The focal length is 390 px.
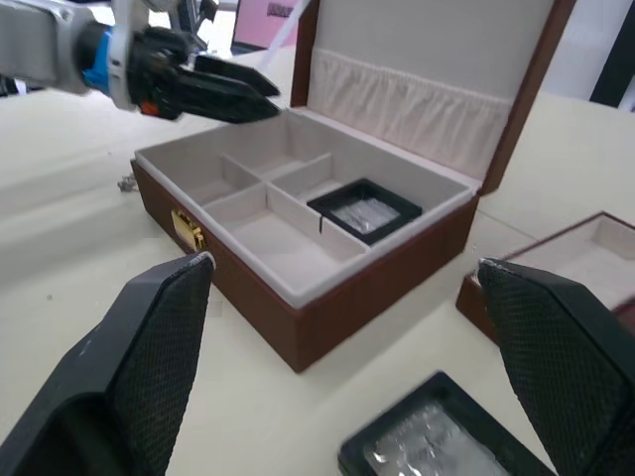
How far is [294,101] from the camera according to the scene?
0.41 metres

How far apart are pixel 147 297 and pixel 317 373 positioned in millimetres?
168

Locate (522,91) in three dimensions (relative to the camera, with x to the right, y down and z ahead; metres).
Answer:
(0.133, -0.095, 0.244)

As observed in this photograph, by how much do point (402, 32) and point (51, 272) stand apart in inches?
13.10

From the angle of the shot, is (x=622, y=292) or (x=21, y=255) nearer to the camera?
(x=622, y=292)

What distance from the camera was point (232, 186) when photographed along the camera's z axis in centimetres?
37.1

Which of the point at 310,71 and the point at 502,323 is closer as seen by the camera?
the point at 502,323

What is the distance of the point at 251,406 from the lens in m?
0.21

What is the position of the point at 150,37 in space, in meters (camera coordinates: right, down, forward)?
(-0.116, -0.143, 0.269)

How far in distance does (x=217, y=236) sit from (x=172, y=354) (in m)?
0.17

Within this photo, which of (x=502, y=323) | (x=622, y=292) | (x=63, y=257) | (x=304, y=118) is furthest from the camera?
(x=304, y=118)

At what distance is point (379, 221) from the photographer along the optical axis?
308mm

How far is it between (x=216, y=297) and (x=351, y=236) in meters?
0.10

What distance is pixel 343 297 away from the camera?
8.39 inches

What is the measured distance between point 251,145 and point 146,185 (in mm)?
114

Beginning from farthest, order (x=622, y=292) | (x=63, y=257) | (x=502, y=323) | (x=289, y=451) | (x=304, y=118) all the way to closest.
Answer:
1. (x=304, y=118)
2. (x=63, y=257)
3. (x=622, y=292)
4. (x=289, y=451)
5. (x=502, y=323)

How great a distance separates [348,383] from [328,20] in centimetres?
32.8

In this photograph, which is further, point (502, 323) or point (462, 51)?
point (462, 51)

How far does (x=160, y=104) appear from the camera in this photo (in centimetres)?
27.1

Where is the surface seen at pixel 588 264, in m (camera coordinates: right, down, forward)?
(0.198, 0.018, 0.275)

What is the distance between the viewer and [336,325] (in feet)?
0.73

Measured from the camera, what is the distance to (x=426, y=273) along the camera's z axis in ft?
0.90

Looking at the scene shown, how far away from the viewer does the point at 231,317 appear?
0.25 metres
